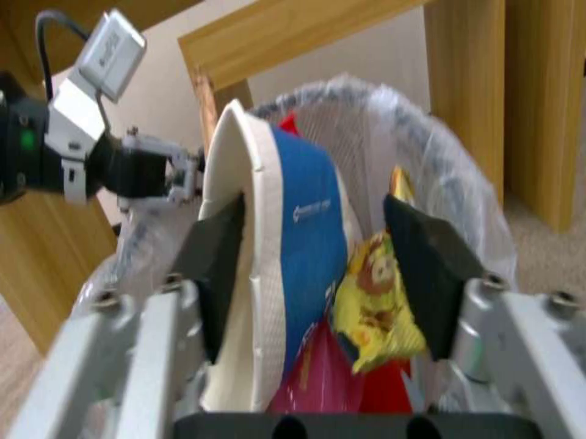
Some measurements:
The depth of pixel (459,132) is 75.6 cm.
The vector from pixel (312,74) to pixel (23,25) has a length of 87.7 cm.
The additional distance from the camera to pixel (145,121), beyond pixel (541,247), is 69.0 cm.
The camera depth at pixel (312,74) is 117.3 cm.
The estimated depth of pixel (23,25) from the camera is 75.1 cm.
